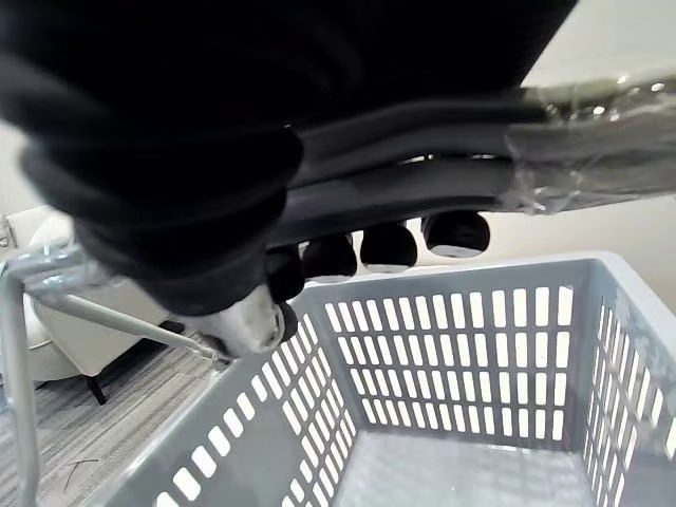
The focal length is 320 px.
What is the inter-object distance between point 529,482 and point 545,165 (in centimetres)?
31.2

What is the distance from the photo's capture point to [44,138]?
0.045 meters

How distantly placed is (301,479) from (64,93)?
0.313 meters

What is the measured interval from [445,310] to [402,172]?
21.5 centimetres

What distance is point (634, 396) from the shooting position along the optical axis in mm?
169

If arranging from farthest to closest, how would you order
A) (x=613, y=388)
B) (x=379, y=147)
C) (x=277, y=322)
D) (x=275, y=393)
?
1. (x=275, y=393)
2. (x=613, y=388)
3. (x=277, y=322)
4. (x=379, y=147)

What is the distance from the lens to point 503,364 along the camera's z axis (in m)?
0.276

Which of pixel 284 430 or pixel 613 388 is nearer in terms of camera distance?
pixel 613 388

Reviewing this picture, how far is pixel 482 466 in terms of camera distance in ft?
0.981

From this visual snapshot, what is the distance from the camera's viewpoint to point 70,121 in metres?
0.043

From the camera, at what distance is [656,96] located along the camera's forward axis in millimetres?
68

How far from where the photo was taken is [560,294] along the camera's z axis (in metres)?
0.230

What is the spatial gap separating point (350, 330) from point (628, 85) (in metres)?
0.263

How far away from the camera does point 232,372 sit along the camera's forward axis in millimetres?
228

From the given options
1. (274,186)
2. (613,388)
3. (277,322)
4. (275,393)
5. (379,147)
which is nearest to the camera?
(274,186)

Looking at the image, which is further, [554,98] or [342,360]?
[342,360]

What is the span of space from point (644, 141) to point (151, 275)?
11.2 cm

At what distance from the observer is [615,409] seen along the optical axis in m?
0.197

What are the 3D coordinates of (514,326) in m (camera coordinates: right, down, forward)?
(0.149, 0.049, 0.257)

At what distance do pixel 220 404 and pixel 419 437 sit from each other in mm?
236

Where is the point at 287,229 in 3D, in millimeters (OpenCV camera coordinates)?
(-13, -11, 100)

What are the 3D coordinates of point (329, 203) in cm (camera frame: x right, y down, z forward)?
(0.0, -1.8, 9.4)

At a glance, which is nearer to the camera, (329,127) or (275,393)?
(329,127)
